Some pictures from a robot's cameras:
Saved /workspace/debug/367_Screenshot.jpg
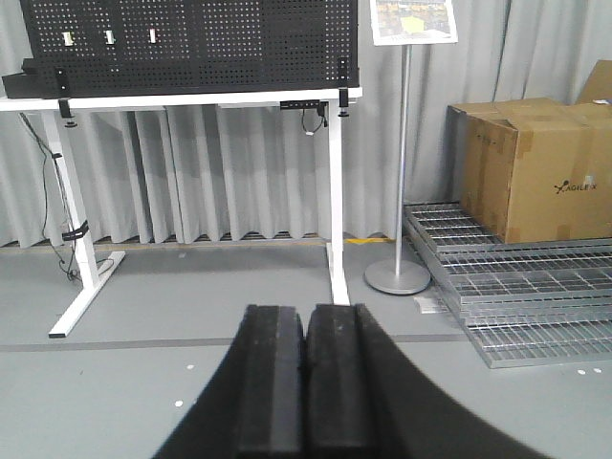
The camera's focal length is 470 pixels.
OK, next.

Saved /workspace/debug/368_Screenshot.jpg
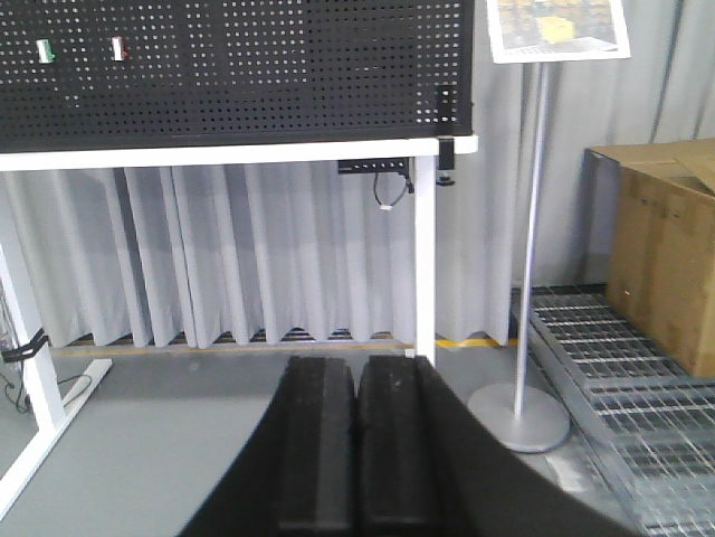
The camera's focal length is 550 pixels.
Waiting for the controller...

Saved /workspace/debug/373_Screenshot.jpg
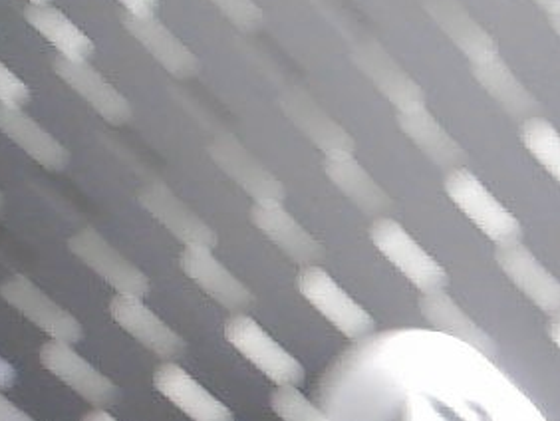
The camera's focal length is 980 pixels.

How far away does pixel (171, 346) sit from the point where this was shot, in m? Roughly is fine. The depth at pixel (171, 346) is 0.2 m.
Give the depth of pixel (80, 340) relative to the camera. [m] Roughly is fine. The distance between the camera and pixel (80, 340) comes out to 0.2 m.
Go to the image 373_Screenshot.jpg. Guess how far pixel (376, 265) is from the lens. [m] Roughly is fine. The depth of pixel (376, 265) is 0.2 m.
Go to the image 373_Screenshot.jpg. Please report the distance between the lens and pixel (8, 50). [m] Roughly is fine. Pixel (8, 50) has a depth from the camera of 0.2 m.
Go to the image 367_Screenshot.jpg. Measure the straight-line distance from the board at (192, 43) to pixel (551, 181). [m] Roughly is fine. Measured point to point, the board at (192, 43) and pixel (551, 181) are 1.4 m apart.
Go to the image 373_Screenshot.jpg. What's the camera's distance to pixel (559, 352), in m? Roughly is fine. The range from the camera to pixel (559, 352) is 0.2 m.
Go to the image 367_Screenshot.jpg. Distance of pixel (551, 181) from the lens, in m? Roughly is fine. The estimated depth of pixel (551, 181) from the camera is 1.8 m.
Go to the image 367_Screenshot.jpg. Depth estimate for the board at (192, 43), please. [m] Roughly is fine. From where the picture was taken, the board at (192, 43) is about 1.5 m away.
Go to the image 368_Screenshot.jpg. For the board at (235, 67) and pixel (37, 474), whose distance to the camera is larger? Comparing the board at (235, 67) with pixel (37, 474), the object at greater depth is pixel (37, 474).
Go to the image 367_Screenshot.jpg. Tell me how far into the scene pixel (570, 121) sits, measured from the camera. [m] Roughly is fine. In camera coordinates, pixel (570, 121) has a depth of 1.8 m.
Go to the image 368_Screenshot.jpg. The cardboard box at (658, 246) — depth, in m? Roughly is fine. The camera sees the cardboard box at (658, 246) at a depth of 1.5 m.
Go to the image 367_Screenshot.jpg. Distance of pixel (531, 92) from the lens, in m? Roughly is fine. The distance between the lens and pixel (531, 92) is 2.3 m.
